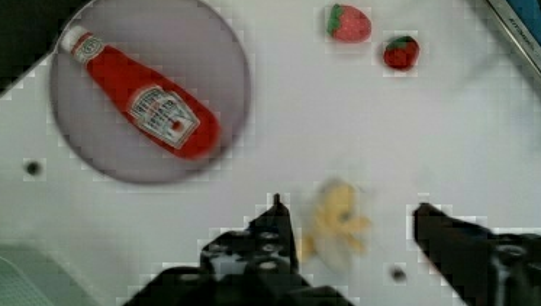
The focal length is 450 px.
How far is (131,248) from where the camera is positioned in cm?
56.3

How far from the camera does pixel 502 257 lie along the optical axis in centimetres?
12.3

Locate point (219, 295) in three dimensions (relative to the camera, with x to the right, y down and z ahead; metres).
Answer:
(-0.012, 0.033, 0.105)

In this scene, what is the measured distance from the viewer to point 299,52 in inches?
22.61

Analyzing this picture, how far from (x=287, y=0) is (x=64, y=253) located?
0.426 m

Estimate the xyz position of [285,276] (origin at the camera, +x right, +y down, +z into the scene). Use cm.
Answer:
(0.3, 2.8, 10.4)

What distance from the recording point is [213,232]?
1.860 feet

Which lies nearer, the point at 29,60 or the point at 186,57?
the point at 186,57

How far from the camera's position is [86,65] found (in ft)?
1.757

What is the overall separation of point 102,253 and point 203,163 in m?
0.168

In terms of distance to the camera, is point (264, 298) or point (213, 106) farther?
point (213, 106)

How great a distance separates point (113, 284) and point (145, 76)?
0.261 meters

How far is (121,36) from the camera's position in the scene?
55.7 centimetres

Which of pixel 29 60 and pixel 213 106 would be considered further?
pixel 29 60

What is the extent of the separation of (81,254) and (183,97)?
0.235m

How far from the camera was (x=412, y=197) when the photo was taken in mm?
574

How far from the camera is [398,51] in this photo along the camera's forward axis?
572mm

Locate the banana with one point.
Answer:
[334, 225]
